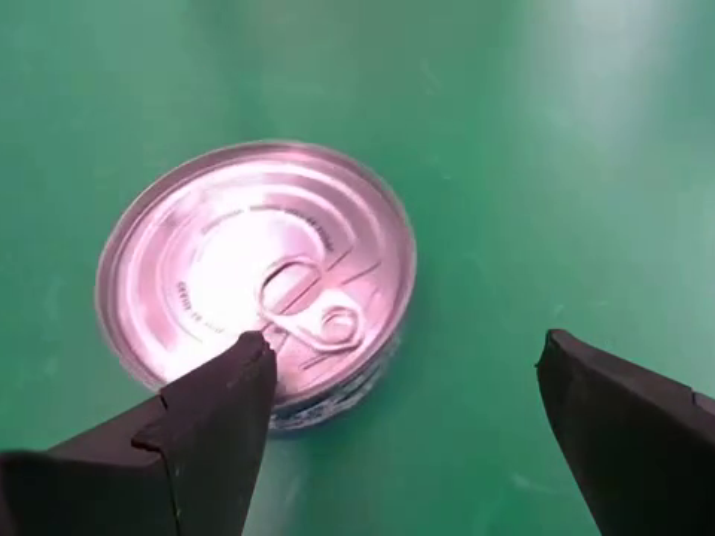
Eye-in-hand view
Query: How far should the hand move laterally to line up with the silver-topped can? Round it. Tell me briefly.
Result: Around 4 centimeters left.
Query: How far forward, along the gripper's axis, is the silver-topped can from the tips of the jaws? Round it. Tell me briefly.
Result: Roughly 3 centimeters ahead of the tips.
